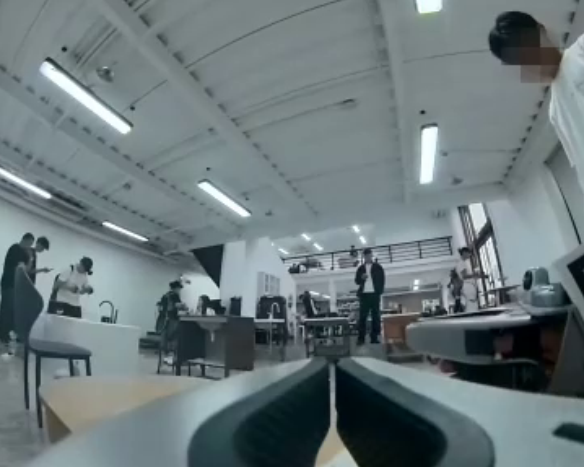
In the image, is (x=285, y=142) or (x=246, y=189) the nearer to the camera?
(x=285, y=142)

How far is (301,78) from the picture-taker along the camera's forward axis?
2.238 m

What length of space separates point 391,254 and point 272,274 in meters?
2.536

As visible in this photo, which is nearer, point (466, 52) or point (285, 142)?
point (466, 52)

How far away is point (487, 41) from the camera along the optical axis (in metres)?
1.495

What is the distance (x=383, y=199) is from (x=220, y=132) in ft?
10.090

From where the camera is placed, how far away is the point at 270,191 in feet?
14.028

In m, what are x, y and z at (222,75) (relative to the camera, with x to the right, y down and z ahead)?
(-0.730, -1.556, 2.225)

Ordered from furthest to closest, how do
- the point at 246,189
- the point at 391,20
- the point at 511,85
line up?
the point at 246,189 → the point at 511,85 → the point at 391,20

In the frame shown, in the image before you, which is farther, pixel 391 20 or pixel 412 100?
pixel 412 100

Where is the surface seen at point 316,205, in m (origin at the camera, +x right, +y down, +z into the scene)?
(0.461, -0.536, 4.705)

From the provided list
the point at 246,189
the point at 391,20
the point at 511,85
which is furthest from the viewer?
the point at 246,189

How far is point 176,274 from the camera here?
5404mm

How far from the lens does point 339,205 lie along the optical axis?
4700 mm

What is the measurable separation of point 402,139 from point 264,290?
357.7 cm

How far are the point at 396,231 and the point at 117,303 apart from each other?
590.5 cm

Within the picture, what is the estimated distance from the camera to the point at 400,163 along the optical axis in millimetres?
3366

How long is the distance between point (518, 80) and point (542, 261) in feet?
8.710

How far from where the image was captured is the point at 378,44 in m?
1.801

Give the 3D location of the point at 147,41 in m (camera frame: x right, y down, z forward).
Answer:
(-1.288, -1.619, 1.696)

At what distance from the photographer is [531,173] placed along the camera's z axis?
8.661ft

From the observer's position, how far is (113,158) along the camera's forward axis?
10.454 ft

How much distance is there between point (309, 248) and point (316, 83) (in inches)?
126.59
